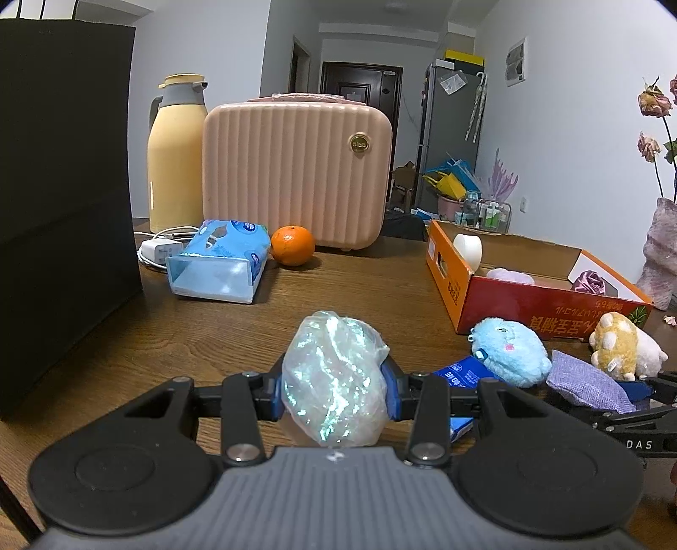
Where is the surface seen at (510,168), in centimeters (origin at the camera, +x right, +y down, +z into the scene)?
(124.1, -81.7, 191.0)

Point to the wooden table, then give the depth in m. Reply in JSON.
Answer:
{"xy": [211, 334], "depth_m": 0.295}

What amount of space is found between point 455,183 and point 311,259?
93.77 inches

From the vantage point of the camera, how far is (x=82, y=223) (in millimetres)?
233

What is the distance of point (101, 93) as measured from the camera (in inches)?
8.14

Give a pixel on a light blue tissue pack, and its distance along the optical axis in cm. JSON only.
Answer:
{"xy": [220, 264], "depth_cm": 33.0}

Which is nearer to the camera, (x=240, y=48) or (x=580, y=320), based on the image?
(x=580, y=320)

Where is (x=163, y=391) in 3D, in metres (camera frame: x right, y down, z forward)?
(-0.054, 0.034, 0.084)

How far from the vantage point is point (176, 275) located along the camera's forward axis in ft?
1.091

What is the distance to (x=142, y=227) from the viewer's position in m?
0.576

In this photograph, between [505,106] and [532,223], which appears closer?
[532,223]

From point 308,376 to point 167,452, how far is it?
0.226 ft

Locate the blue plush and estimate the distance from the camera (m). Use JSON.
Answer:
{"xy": [510, 351], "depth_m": 0.246}

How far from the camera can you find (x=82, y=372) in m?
0.212

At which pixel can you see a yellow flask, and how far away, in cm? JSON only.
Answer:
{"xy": [177, 152], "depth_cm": 48.0}

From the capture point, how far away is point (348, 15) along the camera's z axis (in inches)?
123.45

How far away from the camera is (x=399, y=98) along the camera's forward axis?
13.285ft

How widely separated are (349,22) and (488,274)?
474.6 cm

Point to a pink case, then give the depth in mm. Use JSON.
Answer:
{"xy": [295, 173], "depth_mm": 464}

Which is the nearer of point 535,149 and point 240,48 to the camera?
point 535,149

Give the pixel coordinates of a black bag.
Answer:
[63,190]

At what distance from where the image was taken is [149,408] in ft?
0.252

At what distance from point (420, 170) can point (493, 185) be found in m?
0.839
